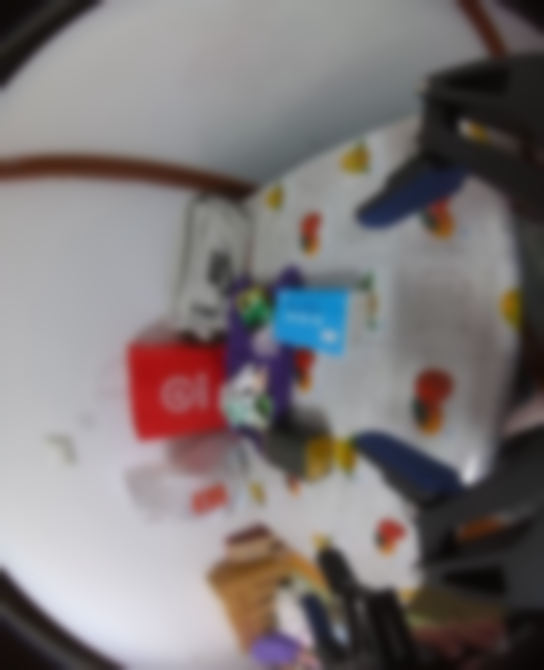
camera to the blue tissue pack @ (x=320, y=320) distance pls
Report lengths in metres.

0.354 metres

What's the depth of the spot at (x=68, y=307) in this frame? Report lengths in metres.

0.506 metres

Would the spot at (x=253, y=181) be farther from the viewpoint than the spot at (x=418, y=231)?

yes

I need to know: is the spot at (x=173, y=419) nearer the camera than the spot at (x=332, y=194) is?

no

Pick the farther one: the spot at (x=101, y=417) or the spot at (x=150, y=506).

the spot at (x=101, y=417)

